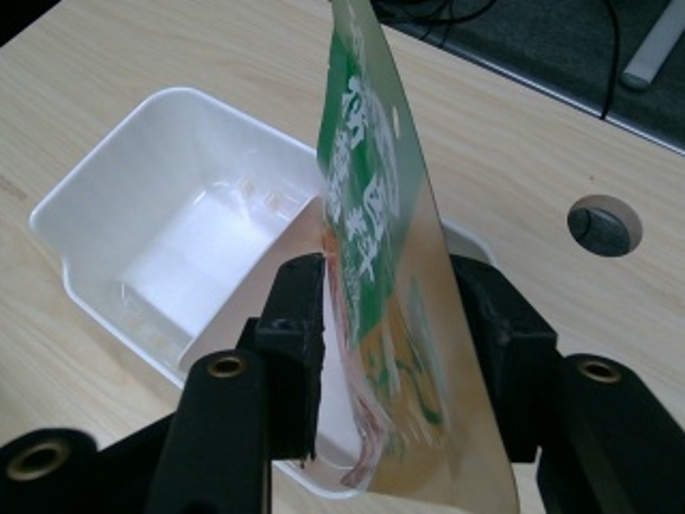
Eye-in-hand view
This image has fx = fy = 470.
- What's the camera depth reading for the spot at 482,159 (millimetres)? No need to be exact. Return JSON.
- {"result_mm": 355}
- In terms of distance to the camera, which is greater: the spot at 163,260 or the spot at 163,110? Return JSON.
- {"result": "spot at 163,260"}
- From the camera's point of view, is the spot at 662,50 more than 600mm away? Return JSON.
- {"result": true}
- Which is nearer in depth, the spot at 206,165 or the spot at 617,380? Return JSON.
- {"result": "spot at 617,380"}
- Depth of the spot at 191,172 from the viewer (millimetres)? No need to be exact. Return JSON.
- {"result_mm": 339}
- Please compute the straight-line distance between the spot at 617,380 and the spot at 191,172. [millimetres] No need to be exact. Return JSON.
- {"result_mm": 322}
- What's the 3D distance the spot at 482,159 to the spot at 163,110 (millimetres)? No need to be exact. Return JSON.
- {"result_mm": 229}
